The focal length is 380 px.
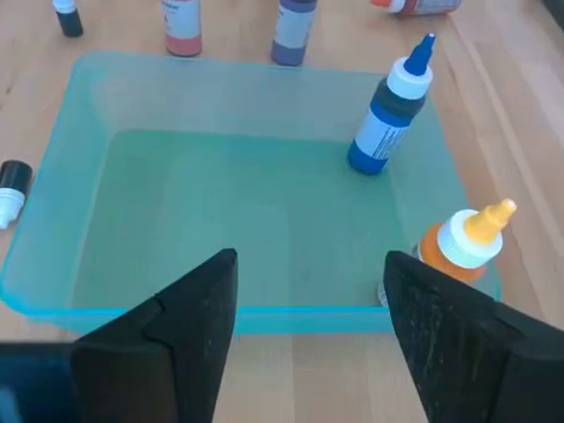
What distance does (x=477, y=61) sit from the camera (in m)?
0.446

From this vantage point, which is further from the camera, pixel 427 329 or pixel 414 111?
pixel 414 111

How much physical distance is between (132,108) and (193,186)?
82 mm

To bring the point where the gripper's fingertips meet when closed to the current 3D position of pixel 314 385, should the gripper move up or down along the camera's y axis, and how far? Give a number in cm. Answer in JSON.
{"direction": "down", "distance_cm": 8.7}

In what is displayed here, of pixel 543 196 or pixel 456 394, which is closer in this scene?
pixel 456 394

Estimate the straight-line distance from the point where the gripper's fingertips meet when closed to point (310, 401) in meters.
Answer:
0.151

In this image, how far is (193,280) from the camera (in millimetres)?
83

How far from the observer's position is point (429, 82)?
255 mm

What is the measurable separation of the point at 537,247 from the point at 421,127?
139 millimetres

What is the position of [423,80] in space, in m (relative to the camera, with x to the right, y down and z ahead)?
(0.094, -0.087, 0.255)

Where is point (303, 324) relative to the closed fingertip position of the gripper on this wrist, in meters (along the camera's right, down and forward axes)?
(0.004, 0.050, 0.122)

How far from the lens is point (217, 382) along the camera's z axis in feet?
0.284

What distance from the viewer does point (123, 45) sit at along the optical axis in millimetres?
370

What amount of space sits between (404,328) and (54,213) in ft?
0.695

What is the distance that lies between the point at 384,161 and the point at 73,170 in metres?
0.230

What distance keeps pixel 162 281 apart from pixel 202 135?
132mm

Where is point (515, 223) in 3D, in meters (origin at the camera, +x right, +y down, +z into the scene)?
(0.197, 0.010, 0.324)

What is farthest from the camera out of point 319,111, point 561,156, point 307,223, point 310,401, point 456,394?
point 561,156

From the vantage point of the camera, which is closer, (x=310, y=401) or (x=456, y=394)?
(x=456, y=394)

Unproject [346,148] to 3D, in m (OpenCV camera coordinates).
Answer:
(0.056, -0.056, 0.340)

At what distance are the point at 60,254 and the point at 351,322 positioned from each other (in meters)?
0.187

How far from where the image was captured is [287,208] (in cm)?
29.7

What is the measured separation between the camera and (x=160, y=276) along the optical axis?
0.827 ft

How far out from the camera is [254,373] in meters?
0.230

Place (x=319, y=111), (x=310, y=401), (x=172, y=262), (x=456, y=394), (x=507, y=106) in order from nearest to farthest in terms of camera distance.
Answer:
(x=456, y=394)
(x=310, y=401)
(x=172, y=262)
(x=319, y=111)
(x=507, y=106)

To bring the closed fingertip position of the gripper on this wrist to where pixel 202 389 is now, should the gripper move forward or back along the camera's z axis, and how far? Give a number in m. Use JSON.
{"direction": "back", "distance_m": 0.036}

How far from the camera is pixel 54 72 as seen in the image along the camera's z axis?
0.337 meters
